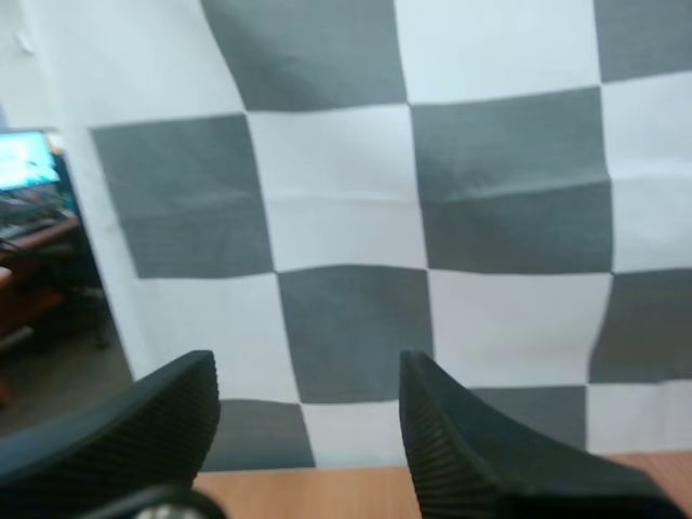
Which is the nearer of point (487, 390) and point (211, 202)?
point (211, 202)

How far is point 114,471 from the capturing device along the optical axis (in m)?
0.069

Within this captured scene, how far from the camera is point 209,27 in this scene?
0.368 m

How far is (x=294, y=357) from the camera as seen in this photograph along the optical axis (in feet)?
1.500

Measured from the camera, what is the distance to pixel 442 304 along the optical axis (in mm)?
422

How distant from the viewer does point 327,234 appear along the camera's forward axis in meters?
0.408

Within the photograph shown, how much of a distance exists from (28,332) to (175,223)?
3.323 meters

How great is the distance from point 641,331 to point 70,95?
0.594 metres

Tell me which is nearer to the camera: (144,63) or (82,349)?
(144,63)

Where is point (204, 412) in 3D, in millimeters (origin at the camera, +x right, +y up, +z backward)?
(-37, -38, -105)

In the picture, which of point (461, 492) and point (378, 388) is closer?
point (461, 492)

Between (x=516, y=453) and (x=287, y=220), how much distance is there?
36.6 cm

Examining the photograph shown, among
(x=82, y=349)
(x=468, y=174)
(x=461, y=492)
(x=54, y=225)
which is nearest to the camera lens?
(x=461, y=492)

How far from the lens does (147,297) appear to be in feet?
1.502

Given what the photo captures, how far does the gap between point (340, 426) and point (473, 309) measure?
0.205 meters

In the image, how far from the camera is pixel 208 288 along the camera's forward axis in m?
0.443

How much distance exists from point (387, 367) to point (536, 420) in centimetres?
17.8

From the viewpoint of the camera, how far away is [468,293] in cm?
40.9

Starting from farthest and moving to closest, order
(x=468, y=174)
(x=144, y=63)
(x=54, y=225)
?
(x=54, y=225), (x=144, y=63), (x=468, y=174)

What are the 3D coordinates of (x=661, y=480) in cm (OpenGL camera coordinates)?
(31.2, -22.5, -42.3)

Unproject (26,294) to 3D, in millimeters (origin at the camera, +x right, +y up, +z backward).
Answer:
(-2317, -254, -2946)

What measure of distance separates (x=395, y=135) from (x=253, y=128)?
0.429 feet

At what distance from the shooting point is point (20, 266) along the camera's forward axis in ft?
8.605
